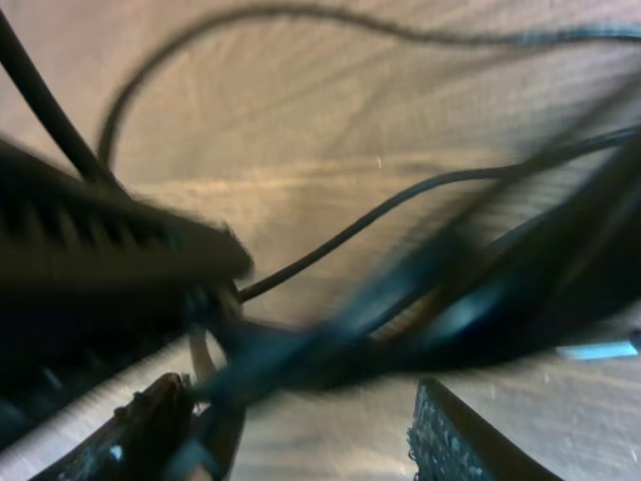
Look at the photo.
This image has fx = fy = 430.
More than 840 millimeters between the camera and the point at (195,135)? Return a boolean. False
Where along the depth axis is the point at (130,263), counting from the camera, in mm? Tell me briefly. The point at (130,263) appears at a camera distance of 64 millimeters.
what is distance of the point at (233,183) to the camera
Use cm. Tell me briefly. Seen from the camera, the point at (233,183) lies at a depth of 32.7 centimeters.
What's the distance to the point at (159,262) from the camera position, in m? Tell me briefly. The estimated depth of the point at (159,262) from the camera is 0.069 meters.
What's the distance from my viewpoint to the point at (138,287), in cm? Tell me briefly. The distance from the camera to the point at (138,287) is 6.3 centimeters.
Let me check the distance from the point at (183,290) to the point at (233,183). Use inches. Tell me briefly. The straight-line distance between the point at (183,290) and the point at (233,183) is 10.4 inches.
